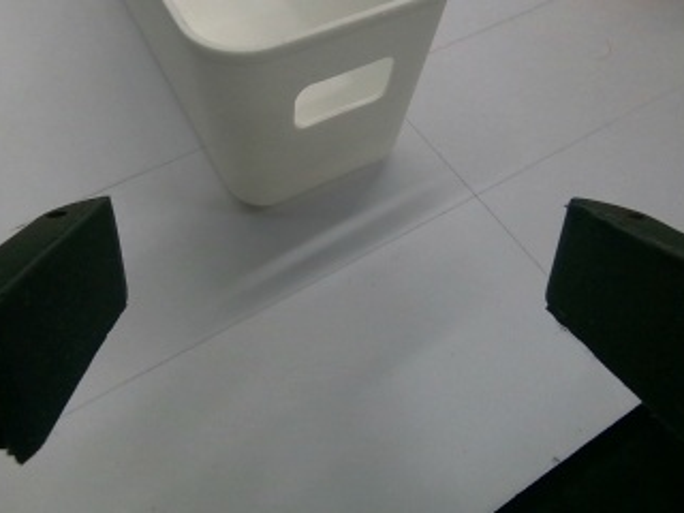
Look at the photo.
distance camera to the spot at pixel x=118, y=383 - 17.4 centimeters
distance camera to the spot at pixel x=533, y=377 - 19.0 centimeters
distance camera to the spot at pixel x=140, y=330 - 18.5 centimeters
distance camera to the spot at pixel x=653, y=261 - 7.4 centimeters
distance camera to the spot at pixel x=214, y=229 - 21.0 centimeters
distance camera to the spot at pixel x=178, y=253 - 20.3 centimeters
